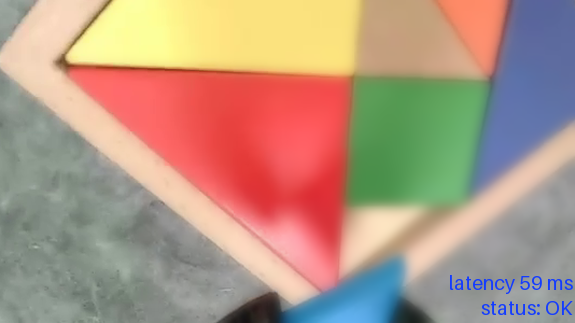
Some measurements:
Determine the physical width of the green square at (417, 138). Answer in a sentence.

I'd put it at 3.5cm.

